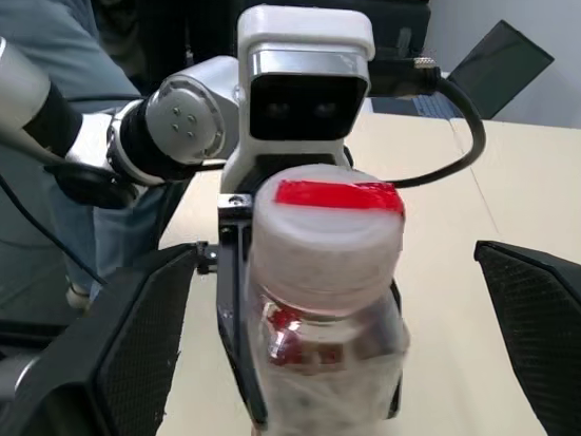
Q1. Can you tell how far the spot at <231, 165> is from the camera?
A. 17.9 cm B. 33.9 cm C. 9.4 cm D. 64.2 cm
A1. A.

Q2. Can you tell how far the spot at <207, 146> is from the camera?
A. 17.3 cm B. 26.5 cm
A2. B.

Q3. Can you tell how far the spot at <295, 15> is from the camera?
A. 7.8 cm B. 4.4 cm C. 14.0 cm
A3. C.

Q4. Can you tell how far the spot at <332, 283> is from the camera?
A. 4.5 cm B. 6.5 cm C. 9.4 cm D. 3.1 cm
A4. C.

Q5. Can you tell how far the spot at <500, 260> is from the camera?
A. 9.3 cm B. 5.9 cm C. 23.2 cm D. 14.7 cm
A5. A.

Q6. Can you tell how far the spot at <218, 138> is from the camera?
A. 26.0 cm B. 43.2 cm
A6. A.

